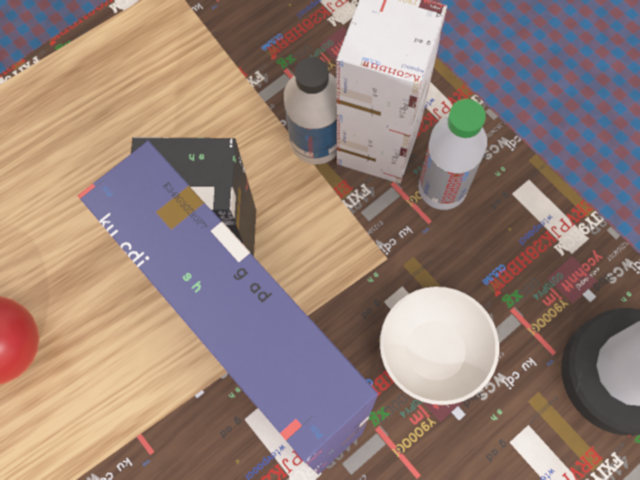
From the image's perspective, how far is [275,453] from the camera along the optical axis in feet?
2.341

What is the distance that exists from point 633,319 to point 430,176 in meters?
0.228

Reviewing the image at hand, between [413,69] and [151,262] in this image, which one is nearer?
[151,262]

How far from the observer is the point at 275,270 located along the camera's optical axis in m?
0.768

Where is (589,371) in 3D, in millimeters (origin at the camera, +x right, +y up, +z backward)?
(243, -119, -696)

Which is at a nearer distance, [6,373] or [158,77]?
[6,373]

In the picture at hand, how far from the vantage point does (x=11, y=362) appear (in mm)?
688

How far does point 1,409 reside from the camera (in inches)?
28.79

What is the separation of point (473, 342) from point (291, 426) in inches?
13.90

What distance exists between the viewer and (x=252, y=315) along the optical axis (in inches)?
17.19

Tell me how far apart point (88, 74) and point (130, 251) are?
1.498 feet

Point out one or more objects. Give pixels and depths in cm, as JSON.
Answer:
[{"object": "box", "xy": [233, 306], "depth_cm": 43.9}]

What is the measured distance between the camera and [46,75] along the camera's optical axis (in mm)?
843

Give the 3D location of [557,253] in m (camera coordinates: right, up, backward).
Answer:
(0.236, -0.013, -0.767)

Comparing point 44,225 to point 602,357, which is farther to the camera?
point 44,225

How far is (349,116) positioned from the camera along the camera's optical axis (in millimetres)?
692

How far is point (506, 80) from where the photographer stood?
1517 millimetres

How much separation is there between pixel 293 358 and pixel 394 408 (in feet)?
1.052
